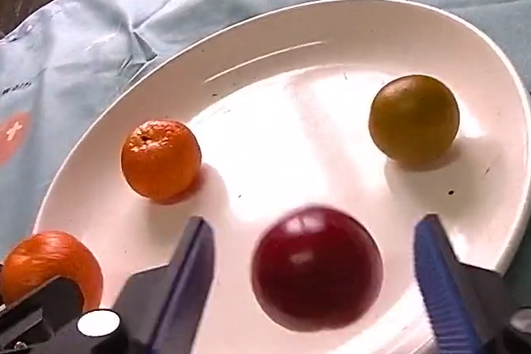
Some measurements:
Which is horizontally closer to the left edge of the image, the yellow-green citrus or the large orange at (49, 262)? the large orange
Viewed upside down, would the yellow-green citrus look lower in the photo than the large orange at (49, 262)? yes
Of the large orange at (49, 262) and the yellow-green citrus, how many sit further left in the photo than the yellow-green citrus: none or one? one
